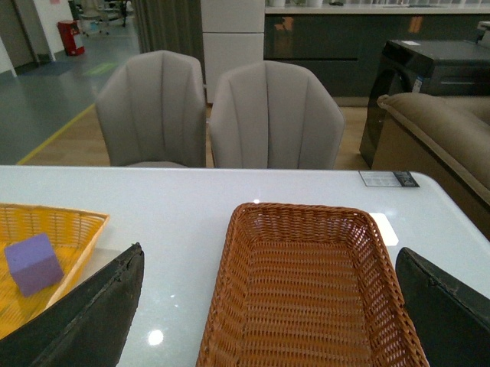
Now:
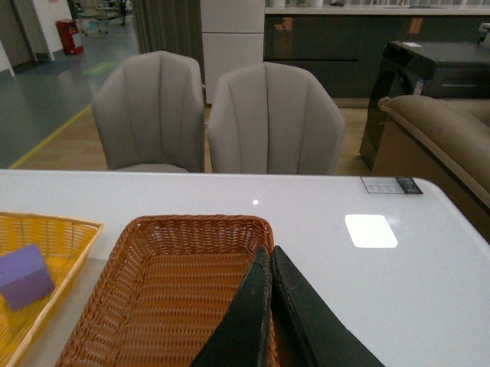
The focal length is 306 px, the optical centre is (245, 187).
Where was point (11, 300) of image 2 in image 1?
[22, 286]
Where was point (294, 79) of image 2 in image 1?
[294, 77]
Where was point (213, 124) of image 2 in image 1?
[214, 121]
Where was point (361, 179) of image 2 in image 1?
[359, 173]
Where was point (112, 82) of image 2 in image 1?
[115, 81]
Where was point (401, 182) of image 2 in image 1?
[398, 176]
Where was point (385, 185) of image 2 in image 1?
[382, 179]
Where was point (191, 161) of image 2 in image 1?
[192, 159]
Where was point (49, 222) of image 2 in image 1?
[57, 213]
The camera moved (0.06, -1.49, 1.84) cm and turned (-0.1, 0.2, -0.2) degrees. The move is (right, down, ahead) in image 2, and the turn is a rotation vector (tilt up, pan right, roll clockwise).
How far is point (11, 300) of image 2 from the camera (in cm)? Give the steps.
Match in image 1: (22, 286)
Lens distortion: small
Corrected for the turn = (22, 286) rotated by (0.1, -0.2, 0.2) degrees = (20, 285)
Shift in y = 285 - 300 = -15 px
Pixels from centre = 285 - 187 = 98 px
Depth = (focal length × move down - pixels from centre × move ahead) / shift = (306 × (-1.49) - 98 × 1.84) / (-15) = (-455.94 - 180.32) / (-15) = -636.26 / (-15) = 42.4 cm
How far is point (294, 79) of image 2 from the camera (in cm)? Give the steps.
Match in image 1: (294, 77)
Lens distortion: small
Corrected for the turn = (294, 77) rotated by (0.1, -0.2, 0.2) degrees = (293, 77)
Shift in y = 77 - 79 = -2 px, too small to triangulate
Depth ≈ 98.7 cm
